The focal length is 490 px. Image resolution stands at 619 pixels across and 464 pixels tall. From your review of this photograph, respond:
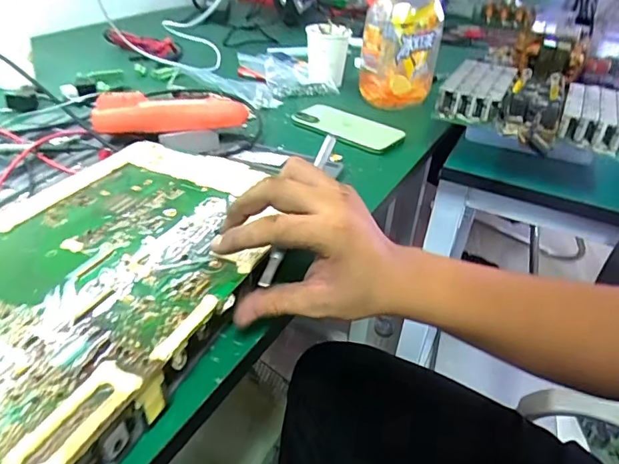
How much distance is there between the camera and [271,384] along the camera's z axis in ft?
3.611

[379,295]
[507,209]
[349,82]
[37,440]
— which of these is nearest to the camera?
[37,440]

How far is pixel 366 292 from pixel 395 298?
24 millimetres

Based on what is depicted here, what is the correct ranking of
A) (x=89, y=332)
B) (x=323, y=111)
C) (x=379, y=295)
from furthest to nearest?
(x=323, y=111) > (x=379, y=295) > (x=89, y=332)

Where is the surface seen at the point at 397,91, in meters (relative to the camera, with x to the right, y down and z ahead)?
(0.127, -0.203, 0.703)

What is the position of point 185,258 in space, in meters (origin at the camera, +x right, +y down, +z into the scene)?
(-0.088, 0.019, 0.345)

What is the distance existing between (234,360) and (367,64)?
527 mm

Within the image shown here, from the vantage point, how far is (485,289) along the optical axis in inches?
14.30

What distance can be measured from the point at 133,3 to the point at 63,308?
110.7 cm

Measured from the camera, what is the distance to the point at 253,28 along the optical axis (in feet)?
3.526

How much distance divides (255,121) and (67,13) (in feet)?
2.078

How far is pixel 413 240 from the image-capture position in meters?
1.575

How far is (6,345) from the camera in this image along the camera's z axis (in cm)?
27.8

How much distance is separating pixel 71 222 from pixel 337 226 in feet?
0.712

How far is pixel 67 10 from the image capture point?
1011 mm

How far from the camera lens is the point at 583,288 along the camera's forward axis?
38.1 cm

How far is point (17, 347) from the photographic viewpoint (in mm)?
277

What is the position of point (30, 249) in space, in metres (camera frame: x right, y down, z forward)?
(-0.201, 0.013, 0.352)

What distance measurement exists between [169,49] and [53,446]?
826mm

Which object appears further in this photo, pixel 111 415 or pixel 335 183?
pixel 335 183

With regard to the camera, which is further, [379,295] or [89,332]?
[379,295]

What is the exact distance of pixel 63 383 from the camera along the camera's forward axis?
0.844 ft

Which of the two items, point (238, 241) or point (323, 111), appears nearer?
point (238, 241)
